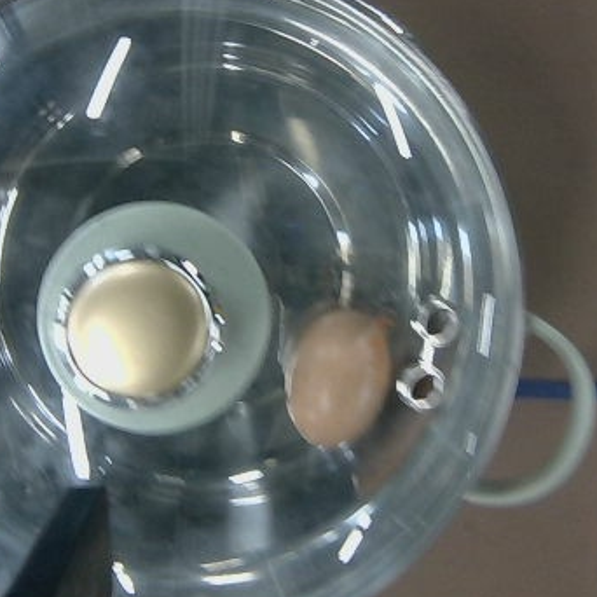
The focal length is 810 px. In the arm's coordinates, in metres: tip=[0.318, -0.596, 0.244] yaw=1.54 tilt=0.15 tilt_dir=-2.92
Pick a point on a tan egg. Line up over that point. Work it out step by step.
Tan egg: pixel (341, 367)
Going straight down, the gripper lands at: (338, 380)
Offset right in the image ≈ 0.001 m
Offset up in the image ≈ 0.005 m
Image right, in the arm's axes = (cos(yaw), sin(yaw)) = (cos(1.54), sin(1.54)) = (0.031, 1.000)
Image up, in the arm's axes = (-sin(yaw), cos(yaw)) = (-1.000, 0.031)
Move = offset right × image right + offset up × image up = 0.001 × (0.031, 1.000) + 0.005 × (-1.000, 0.031) = (-0.005, 0.001) m
New position = tip + move = (0.318, -0.596) + (-0.005, 0.001) = (0.313, -0.595) m
Length of the move = √((-0.005)² + 0.001²) = 0.005 m
Already lined up (within 0.02 m)? 0.005 < 0.02, so yes
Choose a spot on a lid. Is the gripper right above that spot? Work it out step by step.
Lid: pixel (166, 240)
Going straight down, the gripper lands at: (338, 380)
Offset right in the image ≈ -0.050 m
Offset up in the image ≈ 0.051 m
Image right, in the arm's axes = (cos(yaw), sin(yaw)) = (cos(1.54), sin(1.54)) = (0.031, 1.000)
Image up, in the arm's axes = (-sin(yaw), cos(yaw)) = (-1.000, 0.031)
Move = offset right × image right + offset up × image up = -0.050 × (0.031, 1.000) + 0.051 × (-1.000, 0.031) = (-0.053, -0.048) m
New position = tip + move = (0.318, -0.596) + (-0.053, -0.048) = (0.265, -0.644) m
Length of the move = √((-0.053)² + (-0.048)²) = 0.072 m
Lined up (within 0.02 m)? 0.072 ≥ 0.02, so no
